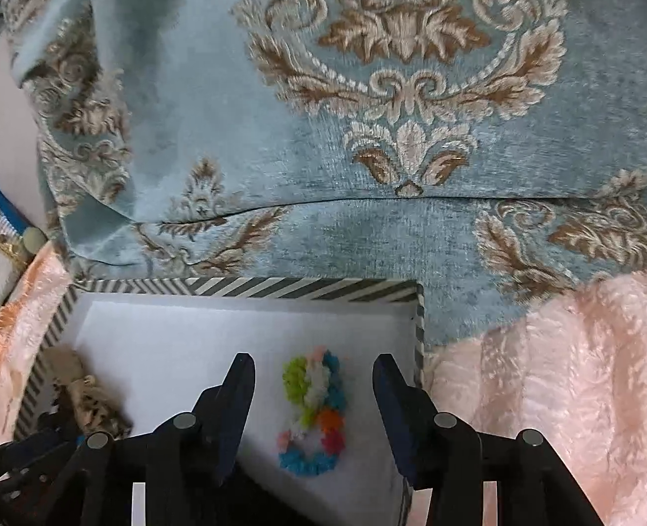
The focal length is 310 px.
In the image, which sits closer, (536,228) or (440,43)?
(440,43)

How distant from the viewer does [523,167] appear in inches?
6.27

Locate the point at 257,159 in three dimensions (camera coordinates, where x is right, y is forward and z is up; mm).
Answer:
(-47, 210, 76)

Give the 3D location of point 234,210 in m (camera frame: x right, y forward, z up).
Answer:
(-0.070, 0.232, 0.043)

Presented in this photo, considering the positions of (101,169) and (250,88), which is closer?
(250,88)

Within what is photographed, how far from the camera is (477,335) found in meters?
0.16

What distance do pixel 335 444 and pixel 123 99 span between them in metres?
0.30

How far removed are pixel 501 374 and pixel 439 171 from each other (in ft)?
0.41

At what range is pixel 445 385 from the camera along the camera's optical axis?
0.483 ft

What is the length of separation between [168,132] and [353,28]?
175 millimetres

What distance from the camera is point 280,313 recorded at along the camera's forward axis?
0.19 m

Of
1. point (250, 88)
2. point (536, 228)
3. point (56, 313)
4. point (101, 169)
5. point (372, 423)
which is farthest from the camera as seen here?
point (101, 169)

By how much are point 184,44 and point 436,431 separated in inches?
10.76

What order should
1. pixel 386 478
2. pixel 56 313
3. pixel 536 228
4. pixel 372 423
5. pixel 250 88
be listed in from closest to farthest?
pixel 386 478
pixel 372 423
pixel 536 228
pixel 250 88
pixel 56 313

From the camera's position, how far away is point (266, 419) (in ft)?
0.50

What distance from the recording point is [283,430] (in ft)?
0.48

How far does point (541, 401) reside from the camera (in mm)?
110

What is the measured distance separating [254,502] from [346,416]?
66mm

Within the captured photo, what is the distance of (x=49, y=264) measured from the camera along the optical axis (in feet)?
1.14

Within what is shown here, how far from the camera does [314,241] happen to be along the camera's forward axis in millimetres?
206

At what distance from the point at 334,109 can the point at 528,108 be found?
12.4 cm

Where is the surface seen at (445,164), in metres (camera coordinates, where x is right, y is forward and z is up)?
(0.077, 0.174, 0.063)
